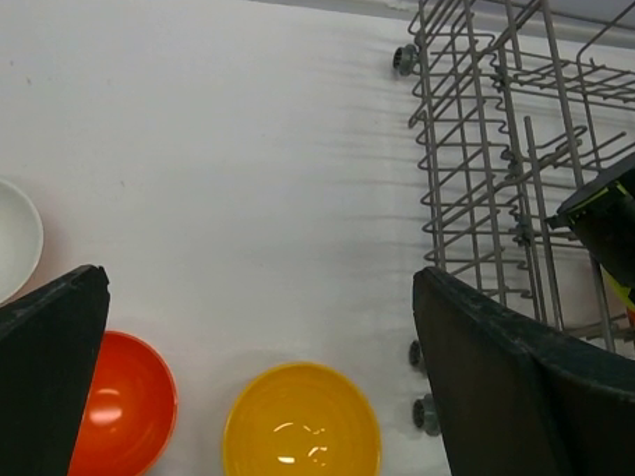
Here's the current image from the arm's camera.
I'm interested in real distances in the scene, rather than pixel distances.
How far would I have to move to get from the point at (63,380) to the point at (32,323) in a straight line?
Roughly 21 mm.
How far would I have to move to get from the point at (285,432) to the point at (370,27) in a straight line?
Roughly 461 mm.
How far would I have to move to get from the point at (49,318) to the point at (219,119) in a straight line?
Roughly 466 mm.
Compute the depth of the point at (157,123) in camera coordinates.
Roughly 532 mm.
